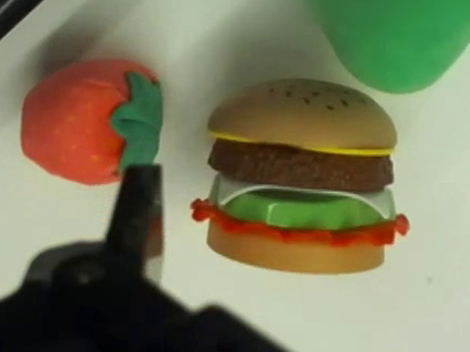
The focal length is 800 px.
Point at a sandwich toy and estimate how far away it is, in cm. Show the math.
Position in the image: (300, 216)
Opposite edges: (300, 80), (300, 271)
Size in the image = 271 − 80 = 191 px
Real size ≈ 6.4 cm
Depth = focal length × real size / size in the image = 800 × 6.4 / 191 = 26.8 cm
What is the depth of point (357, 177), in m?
0.257
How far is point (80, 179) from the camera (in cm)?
29.9
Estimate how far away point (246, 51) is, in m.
0.319
